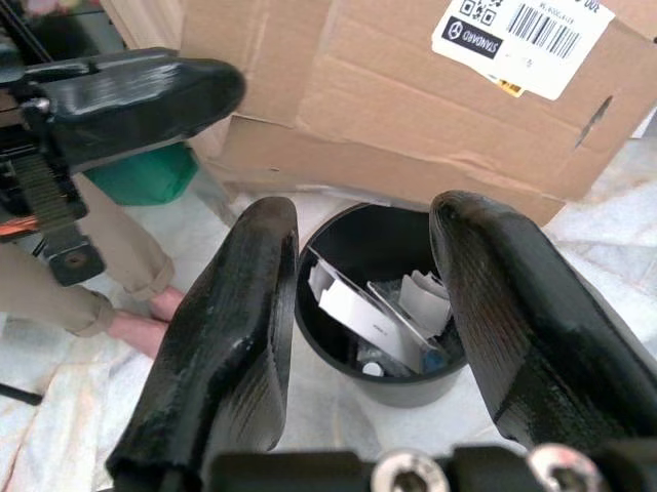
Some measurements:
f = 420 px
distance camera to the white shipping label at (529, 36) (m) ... 0.18
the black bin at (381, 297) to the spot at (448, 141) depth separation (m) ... 0.48
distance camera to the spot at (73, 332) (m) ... 0.79
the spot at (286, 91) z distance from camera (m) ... 0.18
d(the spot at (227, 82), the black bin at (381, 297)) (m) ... 0.57
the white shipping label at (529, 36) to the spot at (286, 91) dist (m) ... 0.11
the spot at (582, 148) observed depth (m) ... 0.23
